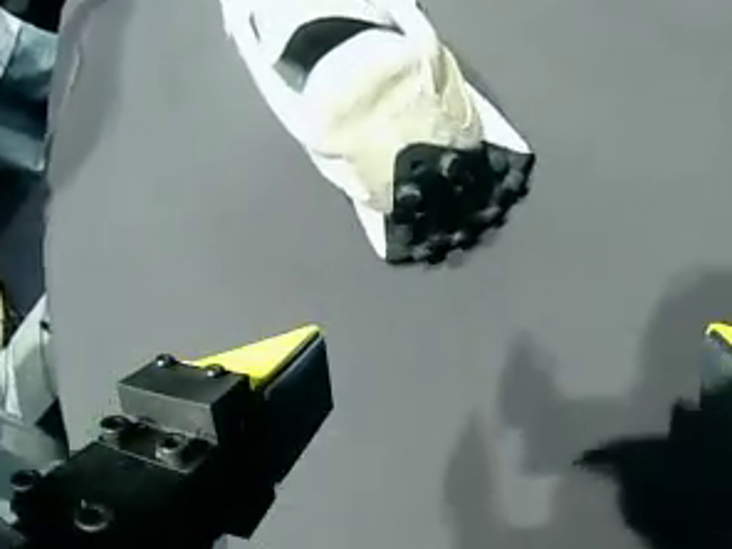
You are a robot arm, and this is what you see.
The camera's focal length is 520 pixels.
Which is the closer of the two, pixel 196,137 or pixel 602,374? Pixel 602,374.
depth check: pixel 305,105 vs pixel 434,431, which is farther Pixel 434,431.
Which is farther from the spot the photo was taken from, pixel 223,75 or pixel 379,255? Pixel 223,75.
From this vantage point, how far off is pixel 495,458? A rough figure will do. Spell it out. Twenty-two centimetres.
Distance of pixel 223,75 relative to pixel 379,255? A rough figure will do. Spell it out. Twenty-four centimetres.
